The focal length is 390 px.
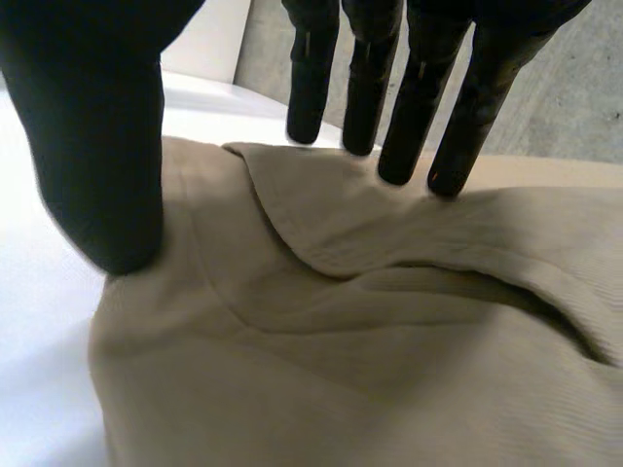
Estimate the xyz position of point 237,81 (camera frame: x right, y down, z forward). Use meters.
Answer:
(-0.156, -0.327, 0.838)

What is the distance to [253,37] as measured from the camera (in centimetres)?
79.8

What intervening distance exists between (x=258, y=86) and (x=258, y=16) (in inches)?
5.43

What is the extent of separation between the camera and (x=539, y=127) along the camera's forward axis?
52.4 cm

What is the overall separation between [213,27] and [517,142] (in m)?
0.59

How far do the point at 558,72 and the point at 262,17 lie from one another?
553 mm

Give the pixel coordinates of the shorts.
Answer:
(340, 340)

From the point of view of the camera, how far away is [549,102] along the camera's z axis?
1.683 feet

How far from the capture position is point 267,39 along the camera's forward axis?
77.9cm

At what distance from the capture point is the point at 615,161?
482 millimetres

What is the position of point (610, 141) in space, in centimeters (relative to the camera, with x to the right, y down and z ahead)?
(38.3, -11.3, 48.1)

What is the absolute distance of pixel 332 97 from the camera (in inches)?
27.85

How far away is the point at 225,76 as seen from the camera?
2.678ft

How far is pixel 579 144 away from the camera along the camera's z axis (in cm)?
50.0
